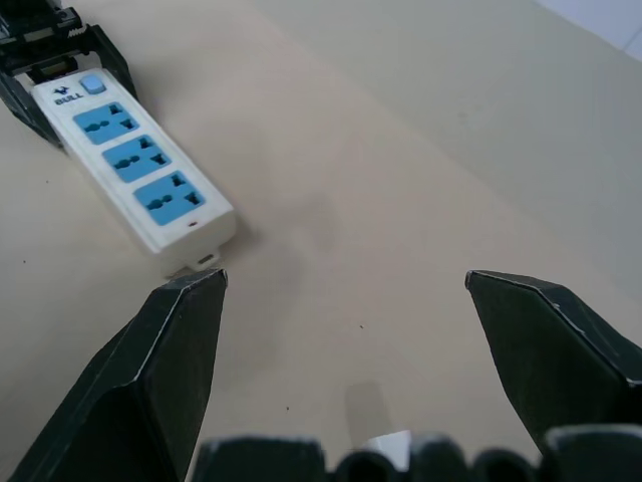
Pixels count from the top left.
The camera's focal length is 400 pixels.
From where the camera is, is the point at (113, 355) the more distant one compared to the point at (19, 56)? No.
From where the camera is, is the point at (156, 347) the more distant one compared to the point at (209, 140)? No.
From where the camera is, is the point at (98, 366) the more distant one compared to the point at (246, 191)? No.
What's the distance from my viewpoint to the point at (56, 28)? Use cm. 29.1 cm.
